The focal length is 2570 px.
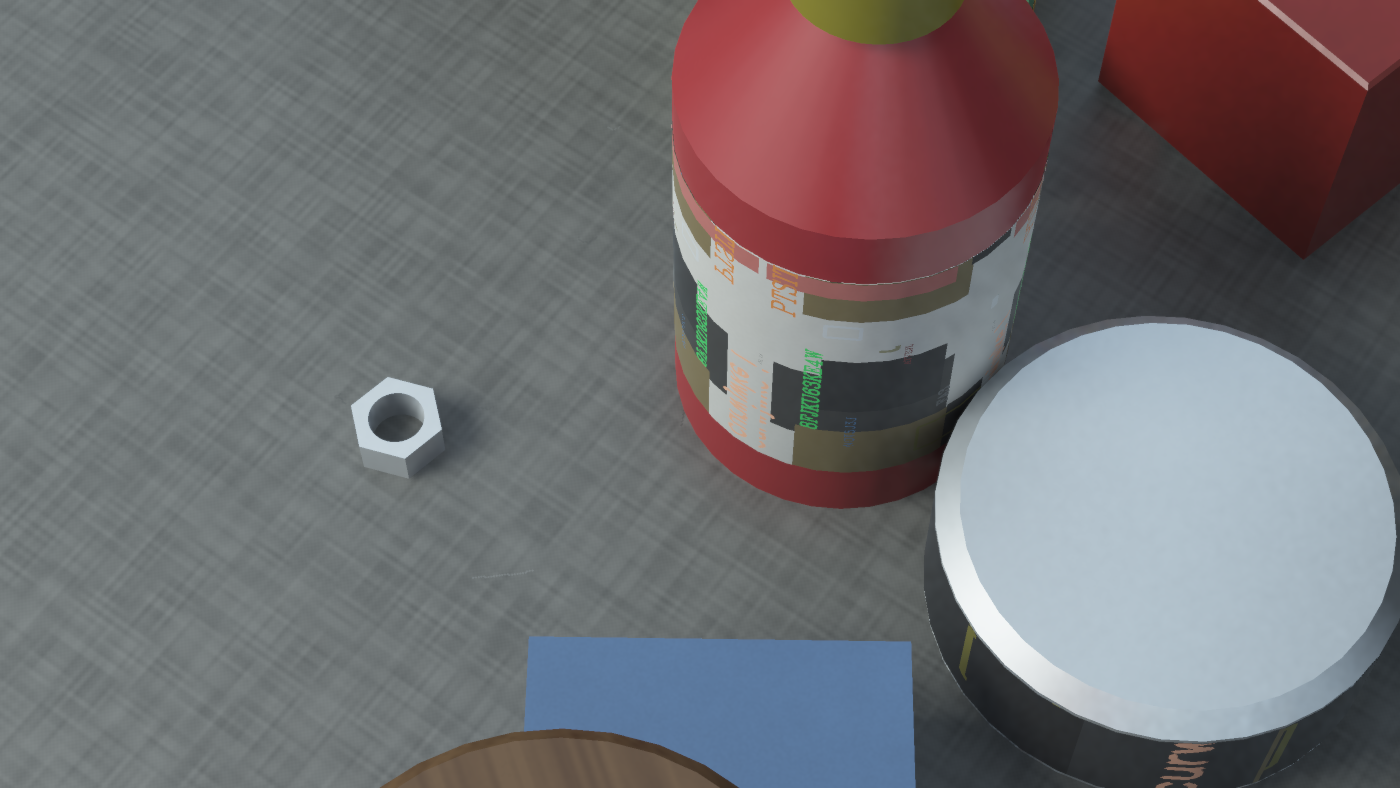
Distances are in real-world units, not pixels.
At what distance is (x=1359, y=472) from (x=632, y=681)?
13.5 cm

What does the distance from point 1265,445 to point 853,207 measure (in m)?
0.10

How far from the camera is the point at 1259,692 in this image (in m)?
0.44

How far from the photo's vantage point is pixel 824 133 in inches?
16.00

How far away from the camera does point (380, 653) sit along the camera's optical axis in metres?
0.48

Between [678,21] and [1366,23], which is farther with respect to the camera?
[678,21]

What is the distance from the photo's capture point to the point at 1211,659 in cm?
44.1

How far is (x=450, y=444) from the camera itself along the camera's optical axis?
50.1 centimetres

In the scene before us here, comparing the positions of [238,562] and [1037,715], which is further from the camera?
[238,562]

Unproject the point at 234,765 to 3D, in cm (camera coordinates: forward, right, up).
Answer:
(46.8, -8.5, -6.8)

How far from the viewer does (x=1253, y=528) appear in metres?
0.45

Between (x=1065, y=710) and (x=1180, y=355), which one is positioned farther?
(x=1180, y=355)

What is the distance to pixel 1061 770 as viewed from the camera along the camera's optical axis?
18.18 inches

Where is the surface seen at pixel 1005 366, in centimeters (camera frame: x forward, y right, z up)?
(47.4, 5.6, 0.5)

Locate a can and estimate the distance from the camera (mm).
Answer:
[1163, 554], 451 mm

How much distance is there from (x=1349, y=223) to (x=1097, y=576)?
0.398 ft

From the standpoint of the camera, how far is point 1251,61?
49.6cm

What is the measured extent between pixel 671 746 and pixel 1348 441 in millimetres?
134
